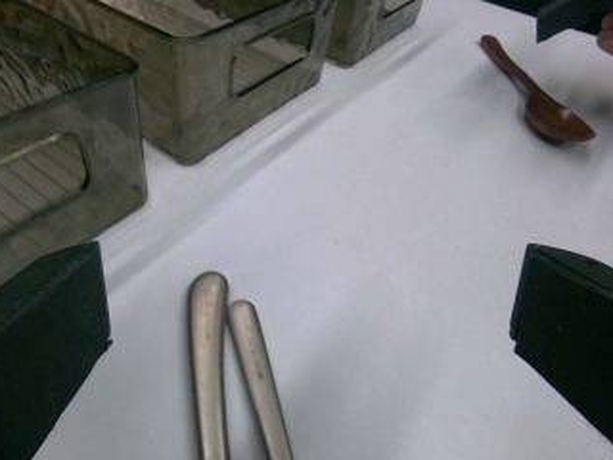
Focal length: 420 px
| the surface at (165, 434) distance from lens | 15.1 centimeters |
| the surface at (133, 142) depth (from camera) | 18.7 centimeters |
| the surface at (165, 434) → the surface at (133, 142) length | 12.6 centimeters |
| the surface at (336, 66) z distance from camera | 35.9 centimeters |
